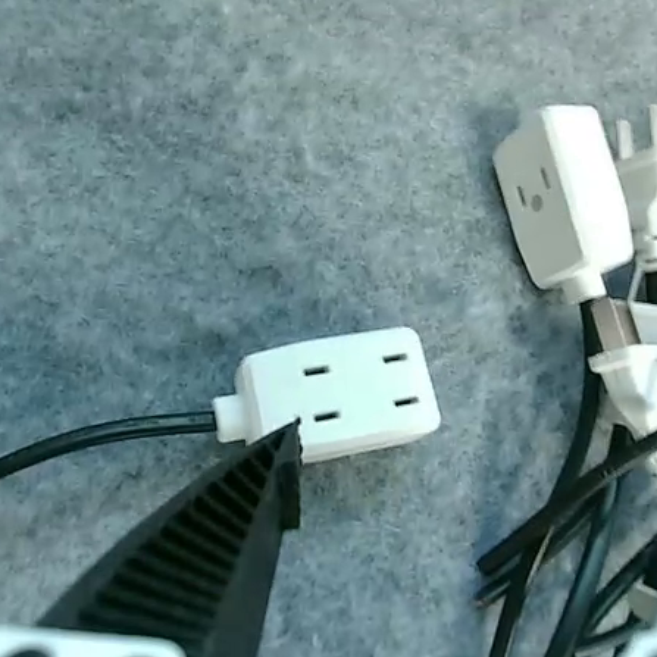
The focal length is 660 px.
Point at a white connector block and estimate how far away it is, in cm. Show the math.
Position in the image: (579, 169)
Edges: (538, 111), (593, 297)
Span in the image = √((593 - 538)² + (297 - 111)²) = 194 px
Real span ≈ 5.6 cm
Depth = focal length · real span / span in the image = 660 · 5.6 / 194 = 19.1 cm
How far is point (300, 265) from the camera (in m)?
0.211
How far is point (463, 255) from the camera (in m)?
0.206
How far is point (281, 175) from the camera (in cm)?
21.9
